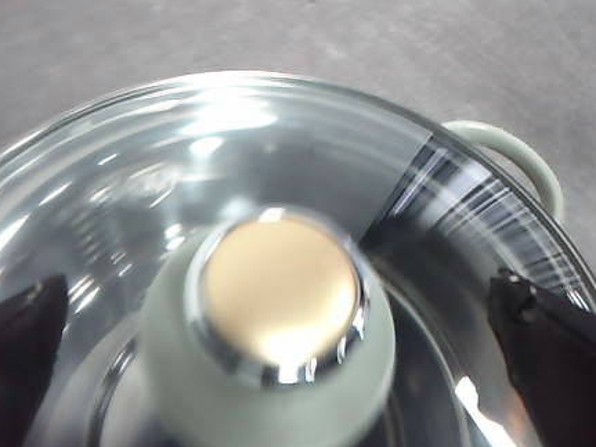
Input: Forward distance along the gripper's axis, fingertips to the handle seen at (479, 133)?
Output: 16.0cm more.
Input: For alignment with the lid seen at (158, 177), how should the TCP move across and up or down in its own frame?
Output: Go 5.1cm to the left and 2.5cm down.
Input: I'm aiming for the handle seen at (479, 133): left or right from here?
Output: Pretty sure it's right.
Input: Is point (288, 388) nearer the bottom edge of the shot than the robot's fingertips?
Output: Yes.
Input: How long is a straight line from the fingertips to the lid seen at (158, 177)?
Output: roughly 14.1cm
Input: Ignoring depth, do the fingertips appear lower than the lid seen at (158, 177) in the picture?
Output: Yes.
